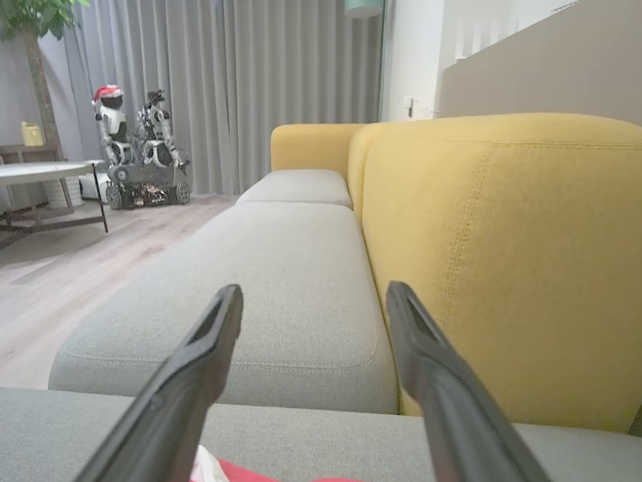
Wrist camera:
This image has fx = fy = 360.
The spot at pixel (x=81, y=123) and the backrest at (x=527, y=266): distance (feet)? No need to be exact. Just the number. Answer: 13
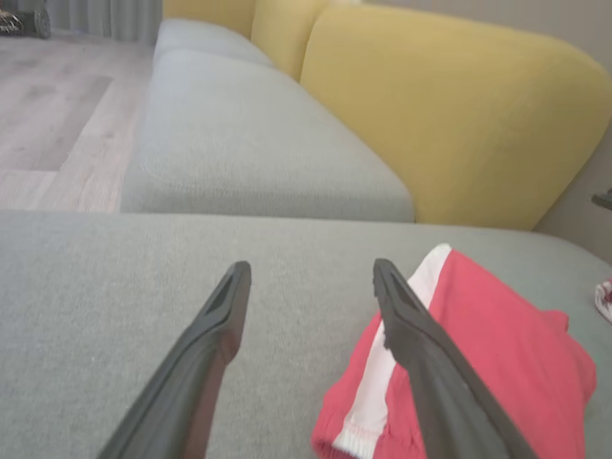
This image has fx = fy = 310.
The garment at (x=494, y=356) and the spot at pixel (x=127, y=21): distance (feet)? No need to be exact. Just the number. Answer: 12
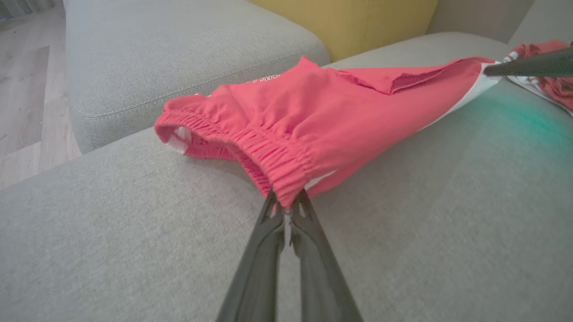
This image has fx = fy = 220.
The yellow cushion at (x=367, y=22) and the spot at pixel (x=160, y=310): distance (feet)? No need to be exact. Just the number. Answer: 2
